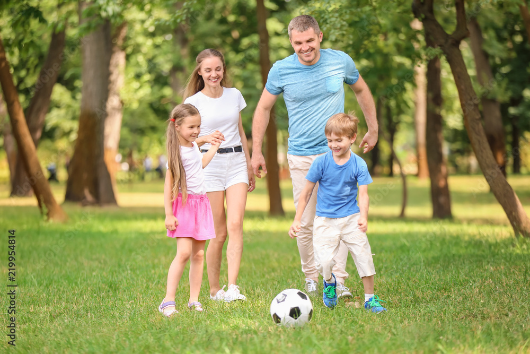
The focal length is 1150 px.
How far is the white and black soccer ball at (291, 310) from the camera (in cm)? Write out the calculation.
Opposite edges: (270, 307), (312, 307)
Real span ≈ 32.1 cm
Span in the image = 312 - 270 = 42 px
Depth = focal length × real span / span in the image = 1150 × 32.1 / 42 = 878.9 cm
